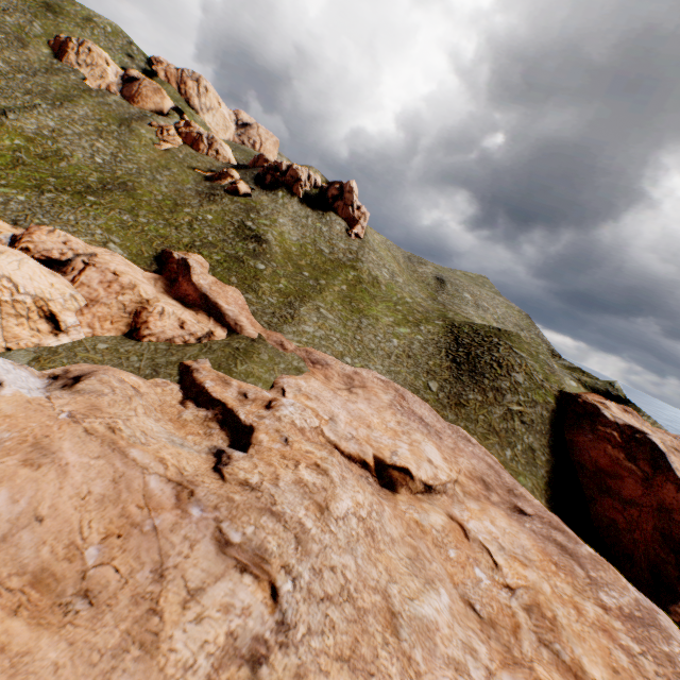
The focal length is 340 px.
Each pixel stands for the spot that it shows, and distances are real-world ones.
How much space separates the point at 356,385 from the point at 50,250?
100 ft

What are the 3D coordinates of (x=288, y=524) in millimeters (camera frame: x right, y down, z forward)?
(-2160, 7726, 14250)

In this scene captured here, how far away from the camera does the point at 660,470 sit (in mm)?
30344

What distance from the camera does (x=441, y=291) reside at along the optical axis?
71.8 metres

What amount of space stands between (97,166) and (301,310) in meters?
42.1

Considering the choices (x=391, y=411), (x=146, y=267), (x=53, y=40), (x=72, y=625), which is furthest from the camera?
(x=53, y=40)

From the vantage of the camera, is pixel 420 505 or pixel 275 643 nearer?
pixel 275 643

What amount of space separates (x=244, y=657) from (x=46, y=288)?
28.5 m

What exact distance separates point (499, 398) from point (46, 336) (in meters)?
42.3

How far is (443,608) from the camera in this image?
617 inches

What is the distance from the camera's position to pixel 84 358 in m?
25.5

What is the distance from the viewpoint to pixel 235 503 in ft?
47.0

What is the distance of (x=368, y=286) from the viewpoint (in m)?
53.3

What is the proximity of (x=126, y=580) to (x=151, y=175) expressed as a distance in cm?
6241

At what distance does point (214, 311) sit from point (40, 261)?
1527 cm

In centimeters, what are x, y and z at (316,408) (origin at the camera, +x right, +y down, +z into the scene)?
(-182, 521, 2586)

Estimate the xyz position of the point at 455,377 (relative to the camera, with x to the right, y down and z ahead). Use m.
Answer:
(13.36, 4.37, 39.41)

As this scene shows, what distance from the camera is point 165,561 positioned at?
482 inches

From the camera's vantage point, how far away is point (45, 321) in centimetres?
2608

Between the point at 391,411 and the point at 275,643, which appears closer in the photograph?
the point at 275,643

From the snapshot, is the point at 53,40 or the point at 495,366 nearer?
the point at 495,366

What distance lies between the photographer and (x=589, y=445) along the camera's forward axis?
34969mm

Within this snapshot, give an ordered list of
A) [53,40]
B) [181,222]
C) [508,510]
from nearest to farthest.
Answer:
[508,510] < [181,222] < [53,40]
